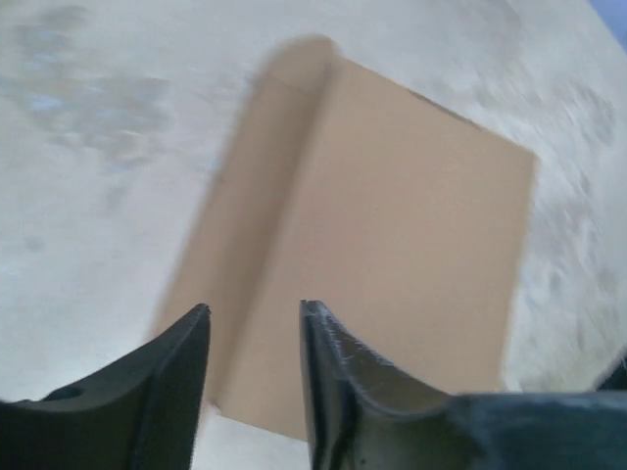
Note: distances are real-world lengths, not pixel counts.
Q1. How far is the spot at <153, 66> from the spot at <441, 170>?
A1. The distance of the spot at <153, 66> from the spot at <441, 170> is about 24.2 centimeters.

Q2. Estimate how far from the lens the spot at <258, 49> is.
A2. In this image, the depth of the spot at <258, 49> is roughly 36.6 centimeters.

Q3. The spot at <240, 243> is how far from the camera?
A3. The depth of the spot at <240, 243> is 32.6 centimeters.

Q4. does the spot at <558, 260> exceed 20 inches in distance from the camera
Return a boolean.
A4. False

